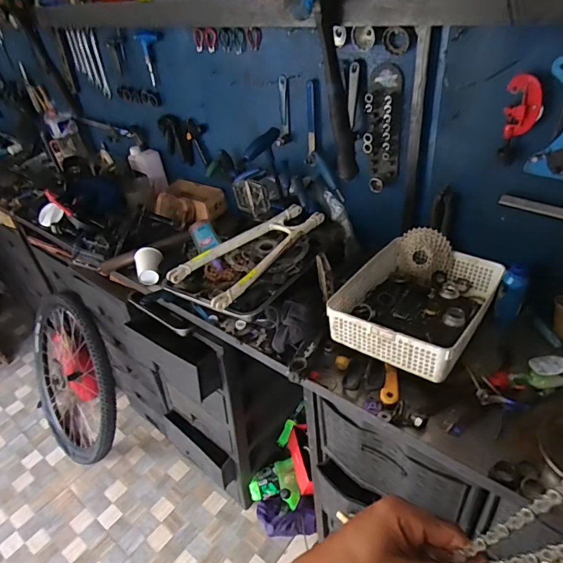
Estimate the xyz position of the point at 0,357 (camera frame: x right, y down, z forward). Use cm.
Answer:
(-138.7, 37.6, 214.6)

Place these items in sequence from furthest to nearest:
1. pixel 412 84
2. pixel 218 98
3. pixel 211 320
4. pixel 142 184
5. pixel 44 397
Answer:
1. pixel 44 397
2. pixel 142 184
3. pixel 218 98
4. pixel 211 320
5. pixel 412 84

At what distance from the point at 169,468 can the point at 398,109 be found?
1458 millimetres

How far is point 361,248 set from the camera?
109.1 centimetres

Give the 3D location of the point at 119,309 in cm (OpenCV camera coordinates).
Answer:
(-52.1, 9.0, 140.3)

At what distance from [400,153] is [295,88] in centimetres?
30.1

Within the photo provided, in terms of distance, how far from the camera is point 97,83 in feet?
4.848

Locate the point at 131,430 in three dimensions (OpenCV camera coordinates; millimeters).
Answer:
(-623, 619, 1808)

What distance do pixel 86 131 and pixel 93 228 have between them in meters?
0.534

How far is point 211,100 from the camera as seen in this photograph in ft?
3.891

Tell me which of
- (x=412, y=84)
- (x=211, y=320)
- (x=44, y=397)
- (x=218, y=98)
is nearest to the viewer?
(x=412, y=84)

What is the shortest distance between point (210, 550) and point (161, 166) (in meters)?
1.279

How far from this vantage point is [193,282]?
100.9 centimetres

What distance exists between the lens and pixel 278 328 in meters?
0.900

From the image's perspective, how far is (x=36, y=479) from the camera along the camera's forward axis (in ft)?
5.417

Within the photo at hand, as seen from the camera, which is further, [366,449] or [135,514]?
[135,514]

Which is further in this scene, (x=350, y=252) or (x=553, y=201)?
(x=350, y=252)

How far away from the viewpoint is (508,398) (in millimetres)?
777

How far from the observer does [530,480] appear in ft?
2.109

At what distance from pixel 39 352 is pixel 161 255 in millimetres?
935

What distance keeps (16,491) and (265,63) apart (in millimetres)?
1705

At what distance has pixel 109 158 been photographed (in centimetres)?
159.2

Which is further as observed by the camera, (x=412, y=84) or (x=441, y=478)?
(x=412, y=84)
